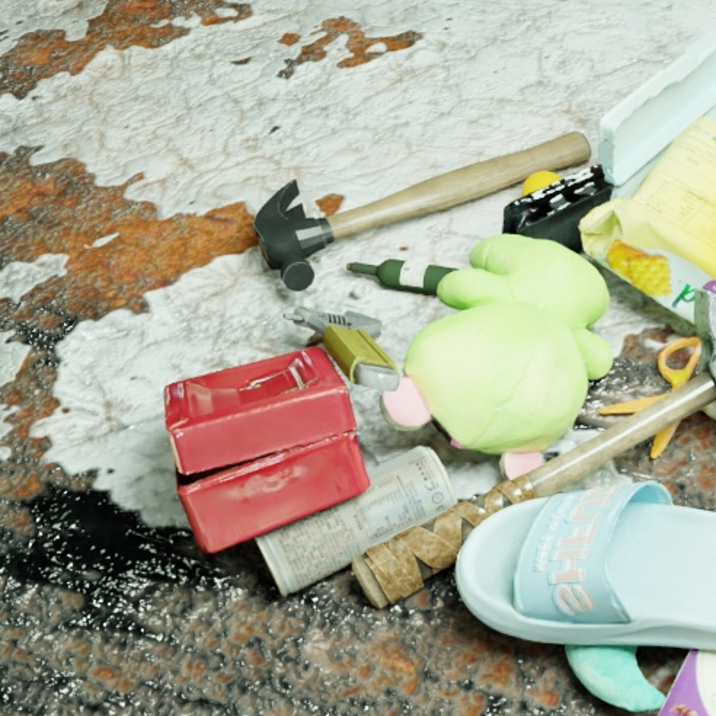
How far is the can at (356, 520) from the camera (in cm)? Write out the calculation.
Edges: (268, 568), (446, 470)
Physical size ≈ 14.1 cm
Apparent size = √((446 − 268)² + (568 − 470)²) = 203 px
Focal length ≈ 1340 px
Distance = focal length × physical size / apparent size = 1340 × 14.1 / 203 = 93.1 cm
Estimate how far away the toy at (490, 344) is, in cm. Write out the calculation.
Edges: (564, 246), (465, 450)
Physical size ≈ 16.6 cm
Apparent size = √((564 − 465)² + (450 − 246)²) = 227 px
Distance = focal length × physical size / apparent size = 1340 × 16.6 / 227 = 98.0 cm
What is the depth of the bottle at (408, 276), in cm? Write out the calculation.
Edges: (346, 266), (441, 279)
Physical size ≈ 8.1 cm
Apparent size = √((441 − 346)² + (279 − 266)²) = 96 px
Distance = focal length × physical size / apparent size = 1340 × 8.1 / 96 = 113.1 cm
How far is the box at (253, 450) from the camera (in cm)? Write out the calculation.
Edges: (175, 470), (356, 424)
Physical size ≈ 13.1 cm
Apparent size = √((356 − 175)² + (470 − 424)²) = 187 px
Distance = focal length × physical size / apparent size = 1340 × 13.1 / 187 = 93.9 cm
